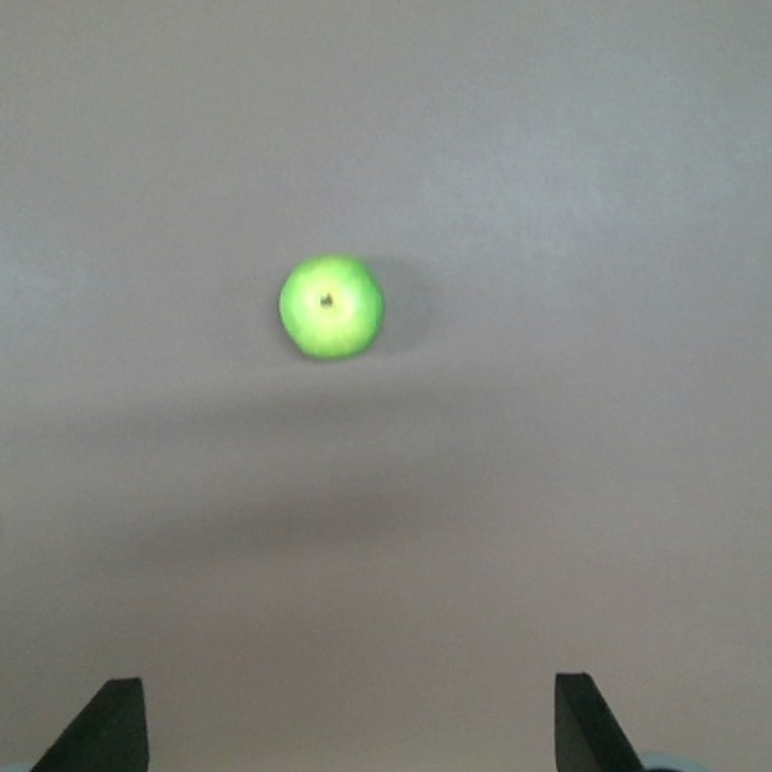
The gap from the gripper tips to the apple at [330, 308] is around 36.5 centimetres.
